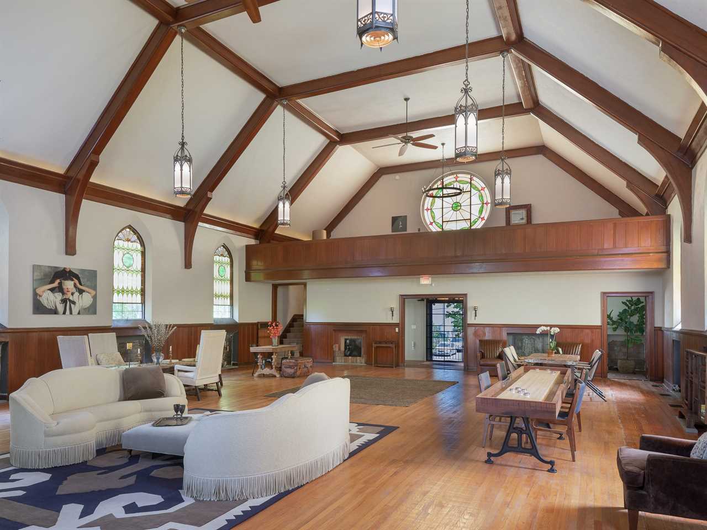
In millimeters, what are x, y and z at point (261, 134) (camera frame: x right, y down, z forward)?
(-2083, -2946, 11453)

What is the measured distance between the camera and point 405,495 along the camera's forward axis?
4.06m

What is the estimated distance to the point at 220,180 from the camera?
37.8ft

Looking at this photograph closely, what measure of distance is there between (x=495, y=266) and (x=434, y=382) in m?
3.03

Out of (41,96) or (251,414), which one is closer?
(251,414)

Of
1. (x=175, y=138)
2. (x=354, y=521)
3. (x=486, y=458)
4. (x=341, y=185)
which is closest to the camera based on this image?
(x=354, y=521)

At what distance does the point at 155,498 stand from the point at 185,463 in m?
0.32

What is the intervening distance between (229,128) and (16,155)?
390 cm

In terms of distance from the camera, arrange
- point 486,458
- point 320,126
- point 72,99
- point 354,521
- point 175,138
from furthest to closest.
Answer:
point 320,126 > point 175,138 > point 72,99 > point 486,458 > point 354,521

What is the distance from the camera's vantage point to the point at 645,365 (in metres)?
12.3

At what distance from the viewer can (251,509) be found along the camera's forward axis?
3711mm

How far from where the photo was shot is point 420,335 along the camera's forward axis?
1546 cm

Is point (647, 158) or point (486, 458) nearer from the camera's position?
point (486, 458)

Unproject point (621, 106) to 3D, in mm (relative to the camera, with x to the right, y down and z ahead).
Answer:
(3828, -2264, 7234)

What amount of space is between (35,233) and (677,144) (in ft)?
33.7

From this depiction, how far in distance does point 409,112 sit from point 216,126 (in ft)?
14.4

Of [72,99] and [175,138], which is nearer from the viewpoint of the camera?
[72,99]

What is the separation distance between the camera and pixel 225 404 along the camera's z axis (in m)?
7.85

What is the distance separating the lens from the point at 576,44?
6770mm

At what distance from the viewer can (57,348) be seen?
903 cm

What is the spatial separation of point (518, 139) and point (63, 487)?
12051mm

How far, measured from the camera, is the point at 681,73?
16.4 ft

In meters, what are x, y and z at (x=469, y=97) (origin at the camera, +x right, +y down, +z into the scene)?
(1.25, -1.80, 5.42)
